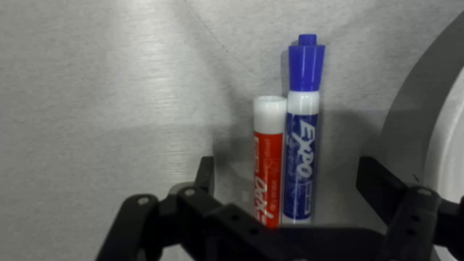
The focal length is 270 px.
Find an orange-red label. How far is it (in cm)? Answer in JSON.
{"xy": [268, 141], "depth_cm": 14.6}
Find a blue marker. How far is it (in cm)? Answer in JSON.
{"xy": [305, 53], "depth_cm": 13.1}
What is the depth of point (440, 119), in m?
0.124
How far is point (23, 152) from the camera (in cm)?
18.3
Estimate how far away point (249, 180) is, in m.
0.172
